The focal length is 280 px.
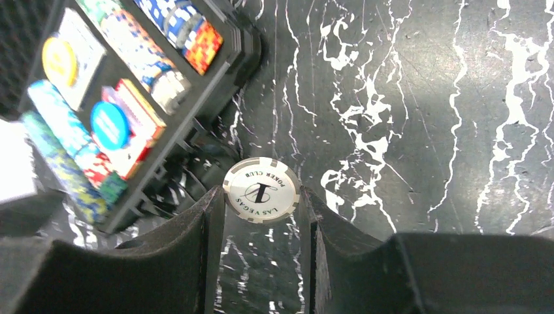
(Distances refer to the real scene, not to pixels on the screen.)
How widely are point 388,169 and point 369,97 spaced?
0.066 meters

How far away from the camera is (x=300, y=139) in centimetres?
28.0

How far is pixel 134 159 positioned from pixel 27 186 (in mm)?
421

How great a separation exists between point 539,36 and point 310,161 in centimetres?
19.0

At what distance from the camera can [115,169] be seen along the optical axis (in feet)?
1.072

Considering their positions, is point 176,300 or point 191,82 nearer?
point 176,300

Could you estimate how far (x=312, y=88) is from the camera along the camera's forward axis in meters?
0.265

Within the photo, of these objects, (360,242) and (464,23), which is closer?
(360,242)

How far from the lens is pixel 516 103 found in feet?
0.664

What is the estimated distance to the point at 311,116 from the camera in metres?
0.271

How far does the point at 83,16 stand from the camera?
11.79 inches

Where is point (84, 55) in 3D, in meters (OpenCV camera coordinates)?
(-0.209, -0.113, 0.303)

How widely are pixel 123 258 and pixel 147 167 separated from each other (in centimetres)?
28.6

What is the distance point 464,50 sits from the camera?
0.209 metres

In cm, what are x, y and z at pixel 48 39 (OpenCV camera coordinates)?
(-27.5, -14.4, 33.7)

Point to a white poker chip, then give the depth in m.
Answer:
(262, 190), 0.147 m

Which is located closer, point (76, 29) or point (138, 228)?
point (76, 29)

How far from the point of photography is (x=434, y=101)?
8.84 inches

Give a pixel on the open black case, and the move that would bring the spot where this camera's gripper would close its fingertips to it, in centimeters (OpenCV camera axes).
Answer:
(219, 95), offset (-4.7, -7.9, 11.9)
